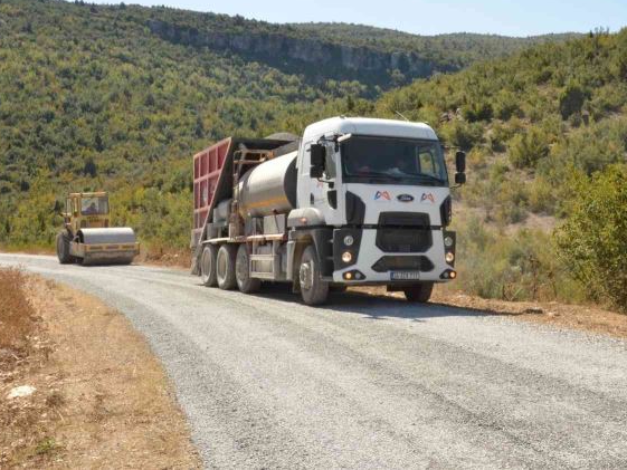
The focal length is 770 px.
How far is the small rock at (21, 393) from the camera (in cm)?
765.6
